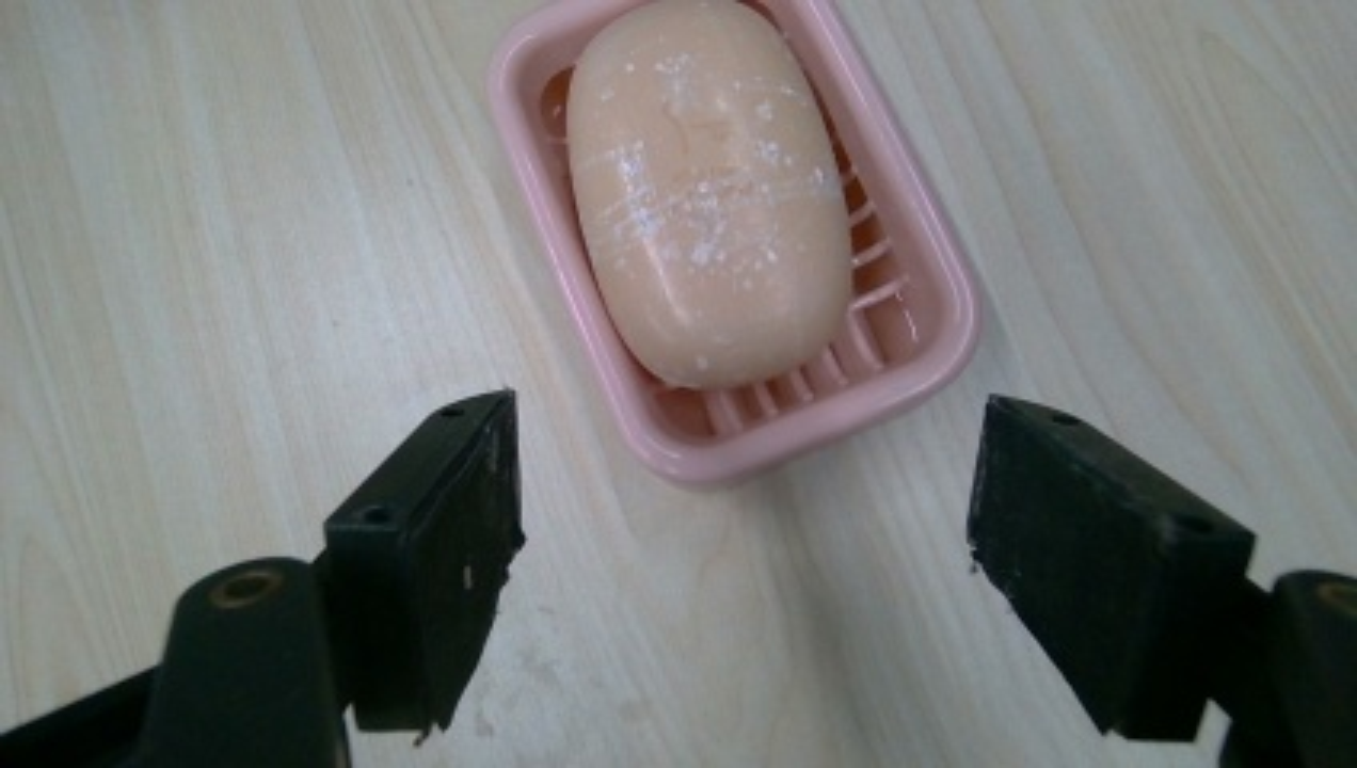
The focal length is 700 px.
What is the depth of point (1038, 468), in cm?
8.4
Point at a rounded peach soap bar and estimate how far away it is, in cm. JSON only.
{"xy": [708, 193], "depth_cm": 14.5}
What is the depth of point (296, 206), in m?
0.203
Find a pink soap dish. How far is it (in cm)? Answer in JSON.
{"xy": [705, 436], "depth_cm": 15.6}
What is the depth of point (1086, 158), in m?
0.183
